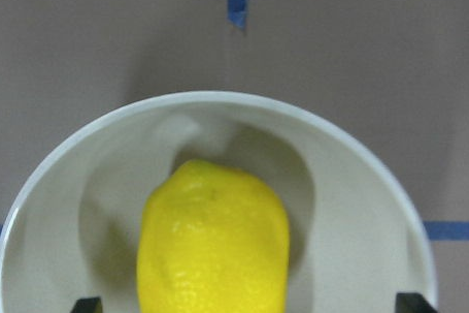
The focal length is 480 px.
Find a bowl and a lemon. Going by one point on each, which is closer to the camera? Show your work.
Bowl: pixel (67, 247), depth ≈ 20.1 cm
Lemon: pixel (213, 237), depth ≈ 17.1 cm
Compare the depths: 17.1 < 20.1
Closer: lemon
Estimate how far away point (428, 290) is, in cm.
15.8
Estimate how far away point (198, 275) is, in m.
0.172
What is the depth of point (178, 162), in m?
0.226
